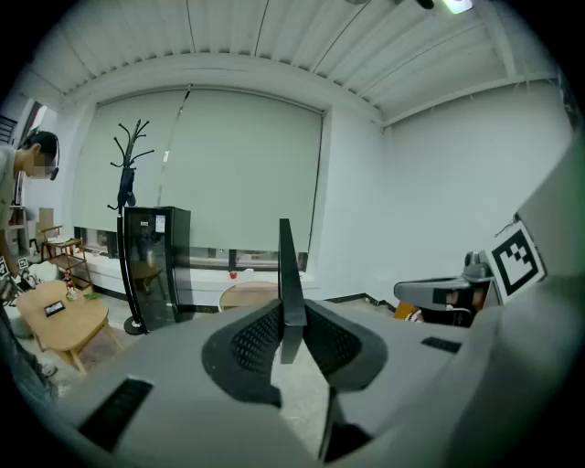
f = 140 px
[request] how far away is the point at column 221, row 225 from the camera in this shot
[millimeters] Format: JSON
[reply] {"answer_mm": 1322}
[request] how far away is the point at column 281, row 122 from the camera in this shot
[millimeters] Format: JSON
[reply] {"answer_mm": 1364}
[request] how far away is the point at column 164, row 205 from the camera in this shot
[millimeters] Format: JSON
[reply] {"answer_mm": 1097}
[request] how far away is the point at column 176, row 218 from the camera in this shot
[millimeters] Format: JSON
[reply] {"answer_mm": 775}
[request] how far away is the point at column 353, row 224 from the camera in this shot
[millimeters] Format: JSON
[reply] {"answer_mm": 1618}
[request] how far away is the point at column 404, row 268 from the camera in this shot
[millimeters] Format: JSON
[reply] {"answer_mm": 1479}
